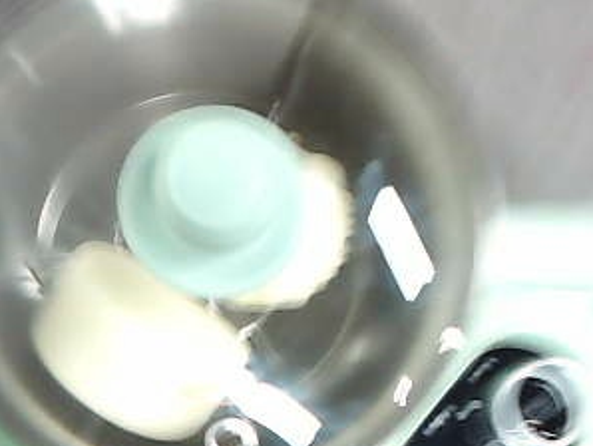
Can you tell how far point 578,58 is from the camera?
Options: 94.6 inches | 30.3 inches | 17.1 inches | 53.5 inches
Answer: 17.1 inches
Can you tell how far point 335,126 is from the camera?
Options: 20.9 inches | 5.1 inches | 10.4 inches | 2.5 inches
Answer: 10.4 inches
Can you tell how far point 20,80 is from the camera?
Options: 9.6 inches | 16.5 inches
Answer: 9.6 inches
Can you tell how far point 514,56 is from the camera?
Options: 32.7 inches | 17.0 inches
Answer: 17.0 inches
